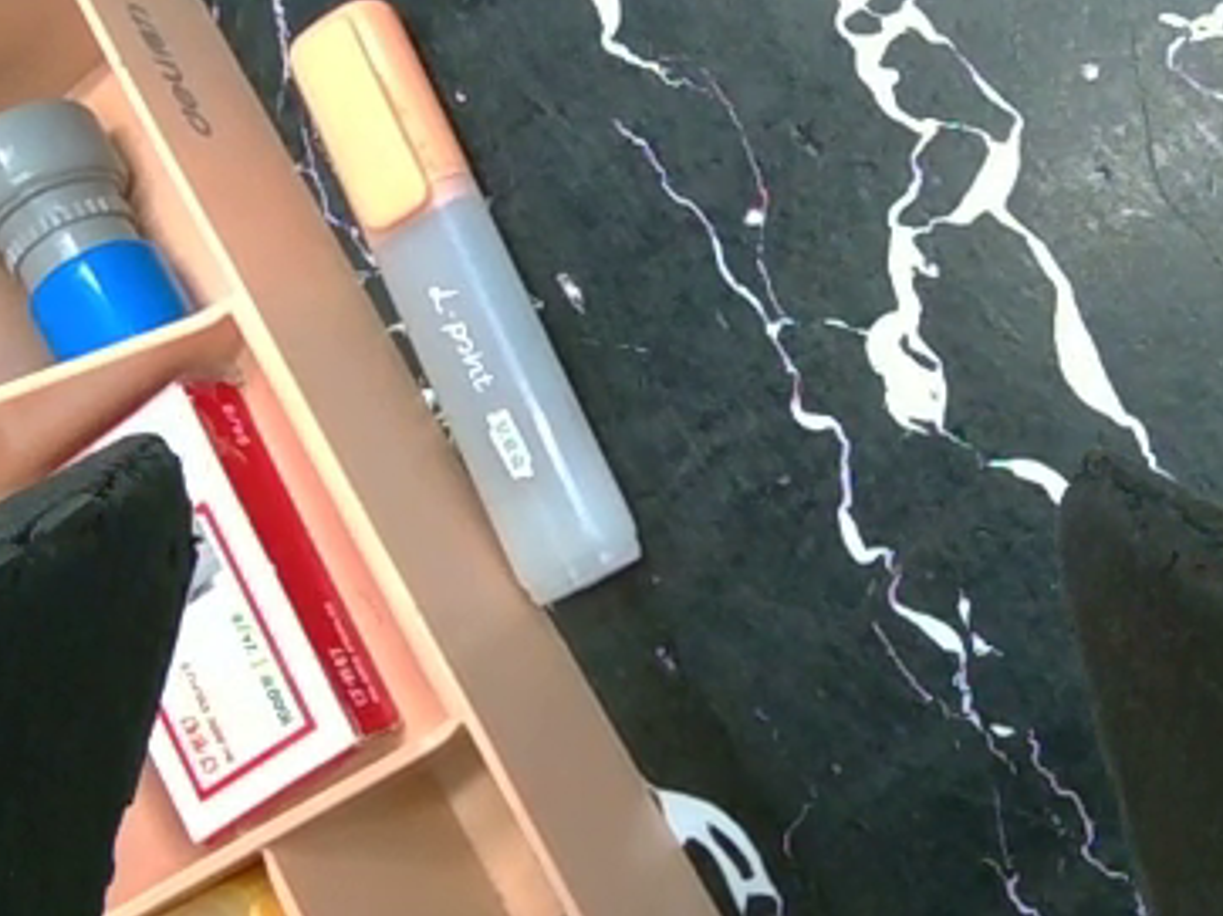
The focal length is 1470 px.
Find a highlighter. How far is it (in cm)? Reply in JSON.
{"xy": [484, 356], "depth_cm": 25.9}
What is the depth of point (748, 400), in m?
0.256
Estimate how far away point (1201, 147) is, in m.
0.232
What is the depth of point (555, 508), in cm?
25.4
